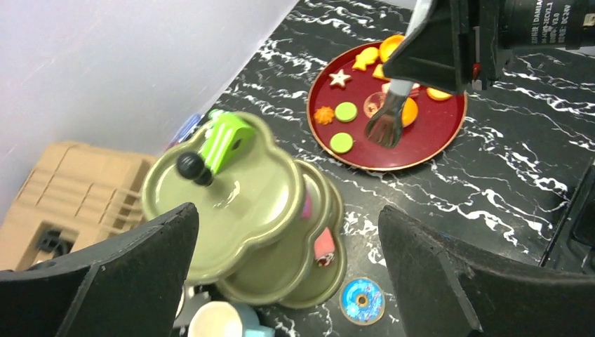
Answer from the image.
Q1. If you stood where the camera is, facing the same way, which way, right or left, would you turn your head to look straight at the cylinder @ (552, 24)?
[a] right
[b] left
A1. [a] right

Q2. Which way, left or right in the camera's view, would the cylinder @ (552, 24) move if kicked on the side turned toward the light-blue mug @ (224, 319)?
[a] left
[b] right
A2. [b] right

